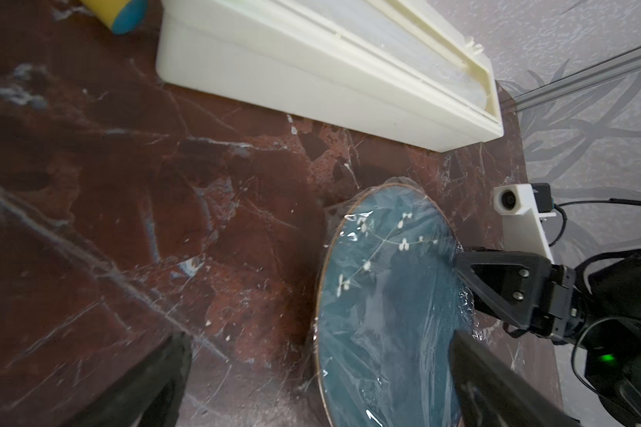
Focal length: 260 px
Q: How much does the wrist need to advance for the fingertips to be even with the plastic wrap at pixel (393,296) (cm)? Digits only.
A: 10.2
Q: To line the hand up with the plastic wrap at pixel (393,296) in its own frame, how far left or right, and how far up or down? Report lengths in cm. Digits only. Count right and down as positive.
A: 6.5, 8.5
